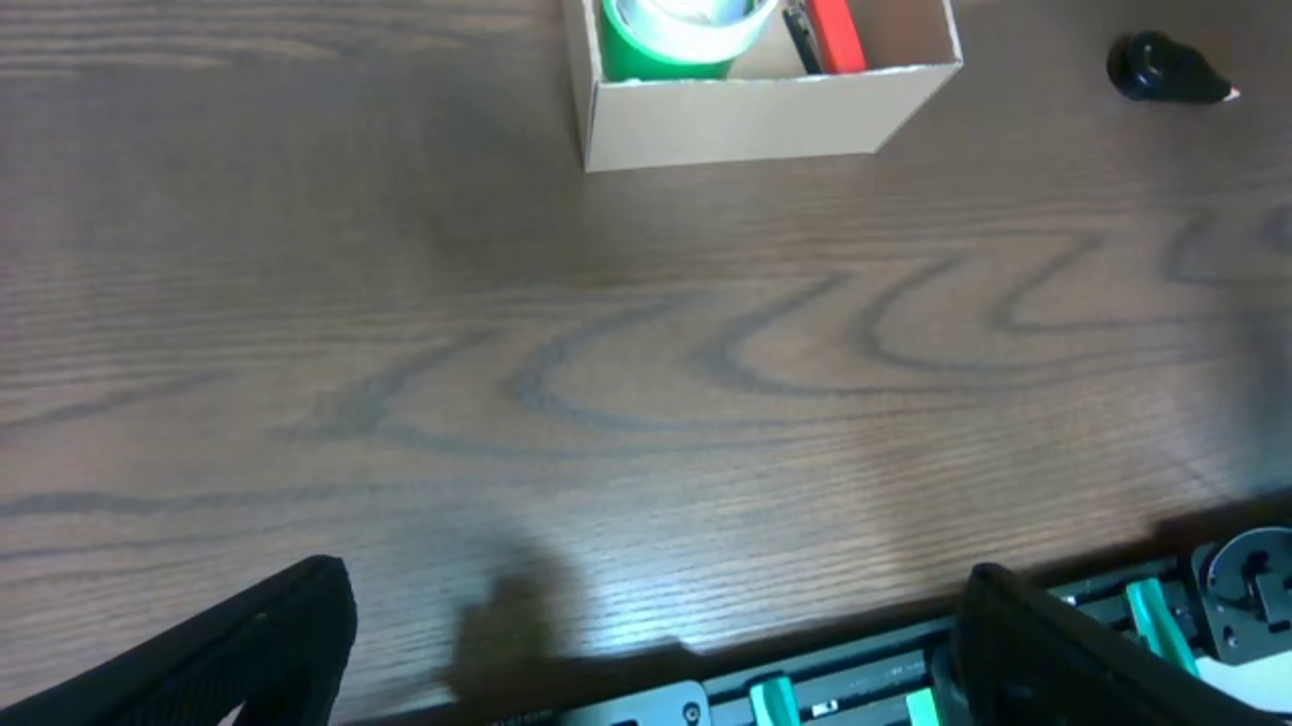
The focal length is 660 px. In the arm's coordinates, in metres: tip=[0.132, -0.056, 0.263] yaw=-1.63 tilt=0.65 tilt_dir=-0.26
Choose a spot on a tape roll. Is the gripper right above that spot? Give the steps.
Tape roll: at (693, 41)
Going straight down, the gripper lands at: (572, 513)
Gap right in the image ≈ 0.046 m
Gap up in the image ≈ 0.222 m
Image right, in the arm's axes = (cos(yaw), sin(yaw)) = (cos(-1.63), sin(-1.63)) = (-0.059, -0.998)
Image up, in the arm's axes = (-sin(yaw), cos(yaw)) = (0.998, -0.059)
Move = gap right × image right + gap up × image up = 0.046 × (-0.059, -0.998) + 0.222 × (0.998, -0.059) = (0.219, -0.059) m
Goal = tip + move = (0.132, -0.056) + (0.219, -0.059) = (0.351, -0.115) m
Length of the move = √(0.219² + (-0.059)²) = 0.227 m
Lined up (within 0.02 m)? 0.227 ≥ 0.02, so no
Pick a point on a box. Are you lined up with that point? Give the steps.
Box: at (653, 122)
Going straight down, the gripper lands at: (572, 513)
Gap right in the image ≈ 0.033 m
Gap up in the image ≈ 0.201 m
Image right, in the arm's axes = (cos(yaw), sin(yaw)) = (cos(-1.63), sin(-1.63)) = (-0.059, -0.998)
Image up, in the arm's axes = (-sin(yaw), cos(yaw)) = (0.998, -0.059)
Move = gap right × image right + gap up × image up = 0.033 × (-0.059, -0.998) + 0.201 × (0.998, -0.059) = (0.199, -0.045) m
Goal = tip + move = (0.132, -0.056) + (0.199, -0.045) = (0.331, -0.101) m
Length of the move = √(0.199² + (-0.045)²) = 0.204 m
Lined up (within 0.02 m)? 0.204 ≥ 0.02, so no
